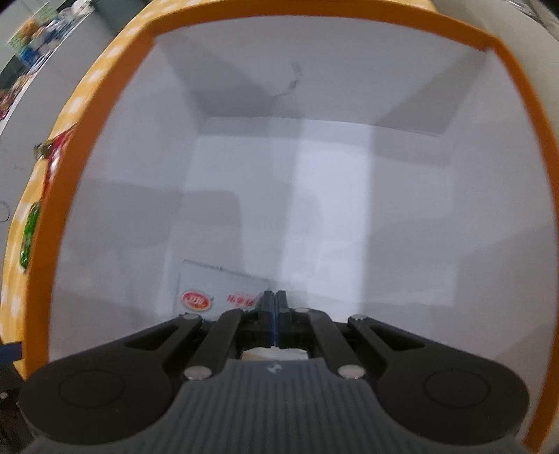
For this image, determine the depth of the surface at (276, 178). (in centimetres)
18cm

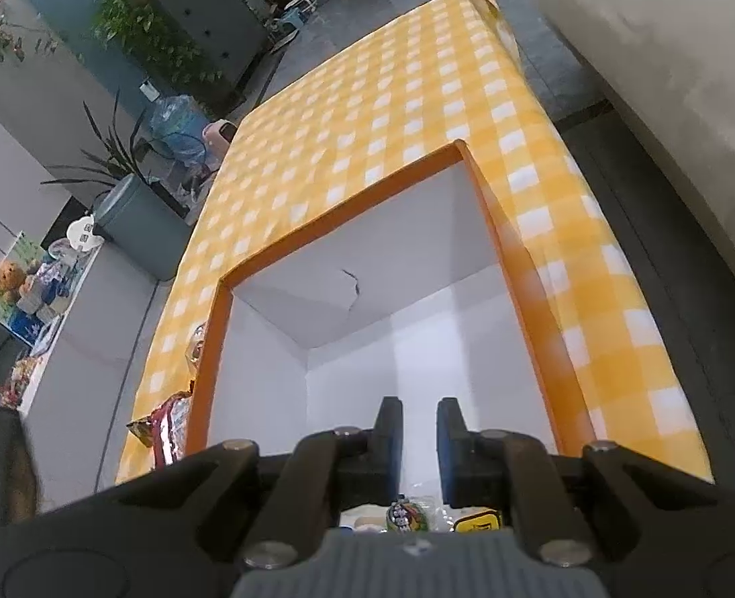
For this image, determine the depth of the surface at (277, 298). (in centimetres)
38cm

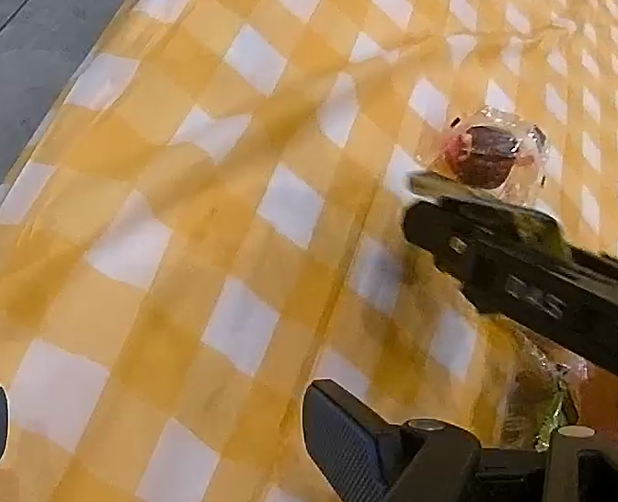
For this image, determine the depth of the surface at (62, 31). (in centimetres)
71cm

